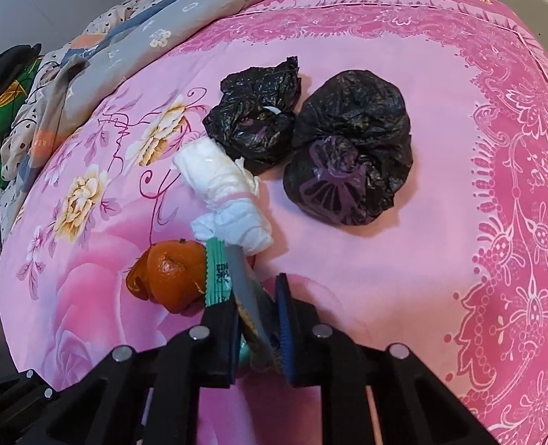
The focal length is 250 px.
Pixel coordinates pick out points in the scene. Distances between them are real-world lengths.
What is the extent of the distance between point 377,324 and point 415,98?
0.542 ft

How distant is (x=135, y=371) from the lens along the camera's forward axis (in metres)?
0.06

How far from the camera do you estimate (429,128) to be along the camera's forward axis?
145 millimetres

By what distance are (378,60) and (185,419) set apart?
0.902 feet

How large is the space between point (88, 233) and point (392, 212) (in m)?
0.27

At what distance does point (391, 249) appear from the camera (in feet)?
0.42

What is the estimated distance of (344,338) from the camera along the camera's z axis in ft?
0.24

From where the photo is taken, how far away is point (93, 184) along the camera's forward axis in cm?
25.8

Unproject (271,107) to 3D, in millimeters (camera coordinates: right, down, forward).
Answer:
(-1, -87, 177)

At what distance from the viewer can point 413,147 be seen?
0.14m

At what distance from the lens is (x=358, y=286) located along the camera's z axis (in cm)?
12.5

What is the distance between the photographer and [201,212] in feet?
0.60

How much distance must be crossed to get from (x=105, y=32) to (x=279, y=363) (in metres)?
1.25

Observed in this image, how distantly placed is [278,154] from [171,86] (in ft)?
0.78

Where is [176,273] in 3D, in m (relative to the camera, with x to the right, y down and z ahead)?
(-0.055, 0.029, 0.133)

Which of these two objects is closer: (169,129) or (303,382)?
(303,382)

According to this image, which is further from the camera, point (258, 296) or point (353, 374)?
point (258, 296)

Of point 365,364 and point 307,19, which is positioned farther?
point 307,19

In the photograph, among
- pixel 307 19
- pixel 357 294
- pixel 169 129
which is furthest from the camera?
pixel 307 19

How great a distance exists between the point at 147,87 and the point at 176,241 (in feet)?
1.02

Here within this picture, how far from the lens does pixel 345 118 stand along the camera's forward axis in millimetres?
114

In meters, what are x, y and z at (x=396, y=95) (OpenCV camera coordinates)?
(0.062, -0.063, 0.104)

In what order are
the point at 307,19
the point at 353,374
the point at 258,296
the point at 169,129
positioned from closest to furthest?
the point at 353,374
the point at 258,296
the point at 169,129
the point at 307,19
